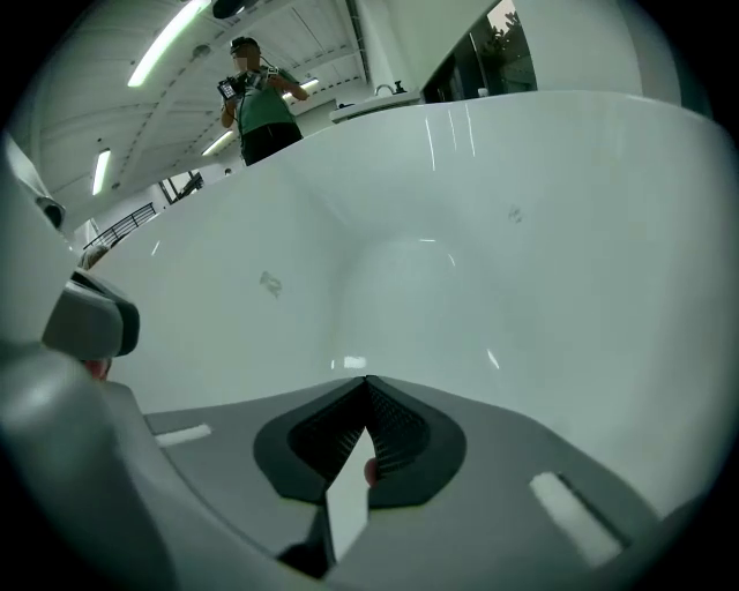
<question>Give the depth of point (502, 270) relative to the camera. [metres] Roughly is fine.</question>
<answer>~0.31 metres.</answer>
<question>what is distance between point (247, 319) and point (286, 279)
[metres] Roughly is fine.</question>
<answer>~0.15 metres.</answer>
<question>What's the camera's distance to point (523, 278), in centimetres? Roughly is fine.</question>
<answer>~25 centimetres.</answer>
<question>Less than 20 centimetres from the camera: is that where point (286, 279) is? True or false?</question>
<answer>False.</answer>
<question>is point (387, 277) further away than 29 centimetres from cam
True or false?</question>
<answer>True.</answer>
